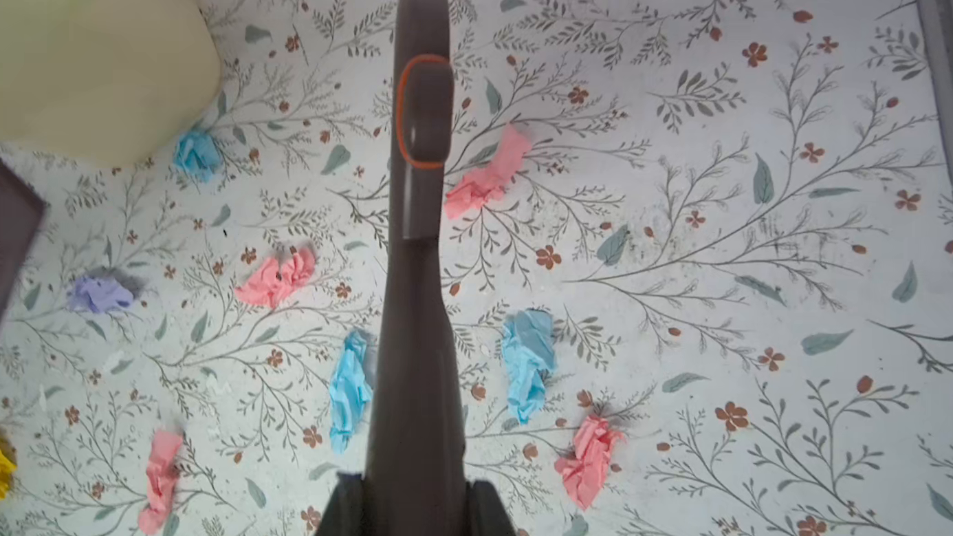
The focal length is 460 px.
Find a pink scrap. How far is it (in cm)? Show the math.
Position in the image: (583, 472)
Edge pixels: (567, 491), (610, 430)
Size in pixels = √((610 - 567)² + (491 - 430)²) = 75 px
Real size ≈ 5.3 cm
Depth = focal length · real size / size in pixels = 460 · 5.3 / 75 = 32.5 cm
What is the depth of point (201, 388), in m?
0.445
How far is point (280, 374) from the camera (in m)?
0.424
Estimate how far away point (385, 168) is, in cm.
41.9
